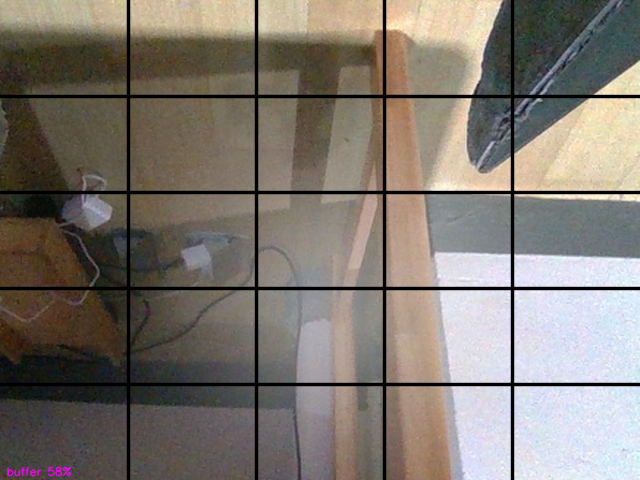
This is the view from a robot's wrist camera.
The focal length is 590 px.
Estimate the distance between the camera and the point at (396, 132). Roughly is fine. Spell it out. five hundred seventy-nine millimetres
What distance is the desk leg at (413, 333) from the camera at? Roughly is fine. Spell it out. four hundred seventy millimetres
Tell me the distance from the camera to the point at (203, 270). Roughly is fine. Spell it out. one thousand sixty millimetres
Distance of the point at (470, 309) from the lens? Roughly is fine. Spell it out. eight hundred seventy-five millimetres
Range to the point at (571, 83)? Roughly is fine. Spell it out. seventy-nine millimetres
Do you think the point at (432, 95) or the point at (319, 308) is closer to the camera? the point at (432, 95)
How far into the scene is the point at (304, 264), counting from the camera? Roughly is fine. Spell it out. one thousand fifty-three millimetres
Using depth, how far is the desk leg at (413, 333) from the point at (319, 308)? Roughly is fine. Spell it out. five hundred fifty-nine millimetres
